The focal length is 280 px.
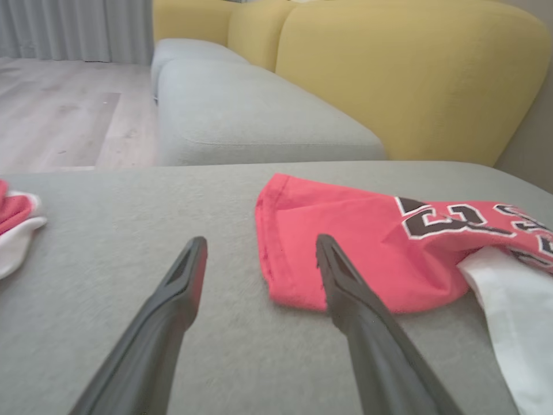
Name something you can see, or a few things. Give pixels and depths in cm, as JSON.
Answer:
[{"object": "garment", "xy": [352, 242], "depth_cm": 26.2}]

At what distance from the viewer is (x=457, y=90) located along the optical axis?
2.181 feet

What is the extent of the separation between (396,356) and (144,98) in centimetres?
230.4

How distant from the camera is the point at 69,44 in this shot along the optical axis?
9.218ft

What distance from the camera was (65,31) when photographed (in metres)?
2.75

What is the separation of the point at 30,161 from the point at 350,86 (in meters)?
1.24

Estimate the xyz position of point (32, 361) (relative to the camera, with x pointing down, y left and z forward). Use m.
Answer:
(0.090, 0.143, 0.147)

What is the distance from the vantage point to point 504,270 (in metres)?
0.21

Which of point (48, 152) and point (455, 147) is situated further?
point (48, 152)

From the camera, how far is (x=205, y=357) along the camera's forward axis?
16.8cm

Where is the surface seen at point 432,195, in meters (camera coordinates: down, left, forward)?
(-0.016, -0.218, 0.406)

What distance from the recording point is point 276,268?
0.22 m

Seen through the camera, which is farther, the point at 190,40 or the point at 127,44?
the point at 127,44

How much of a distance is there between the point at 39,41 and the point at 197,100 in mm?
3273

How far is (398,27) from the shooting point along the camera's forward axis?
2.608 feet

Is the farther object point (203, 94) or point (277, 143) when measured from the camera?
point (203, 94)

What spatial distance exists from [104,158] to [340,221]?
1.19 m

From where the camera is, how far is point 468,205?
283 mm
